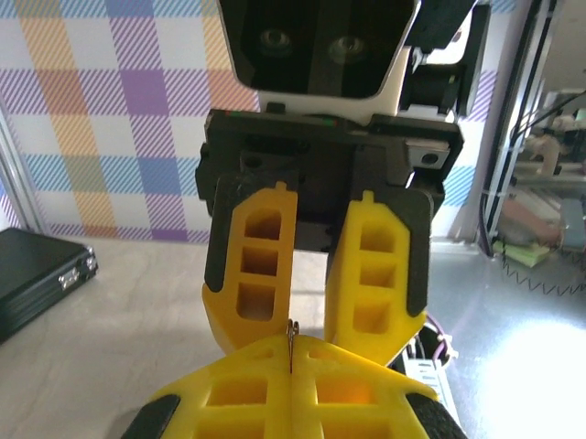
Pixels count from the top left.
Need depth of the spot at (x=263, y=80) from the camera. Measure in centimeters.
around 11.4 centimeters
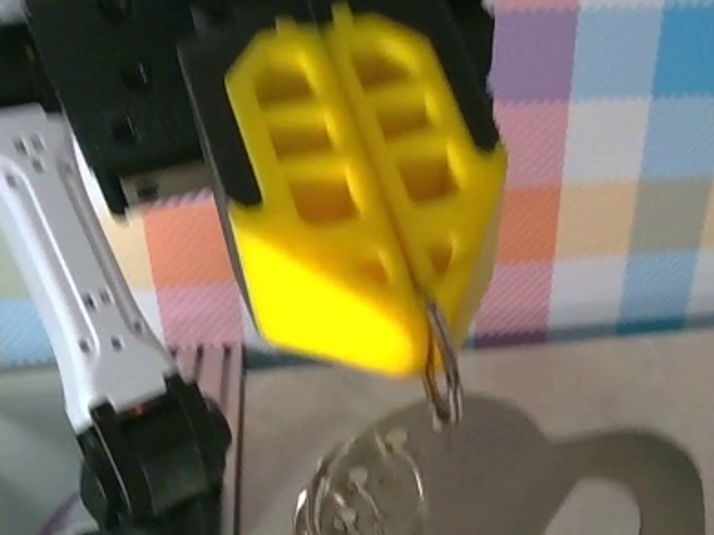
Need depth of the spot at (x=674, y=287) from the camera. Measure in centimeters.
around 83.4 centimeters
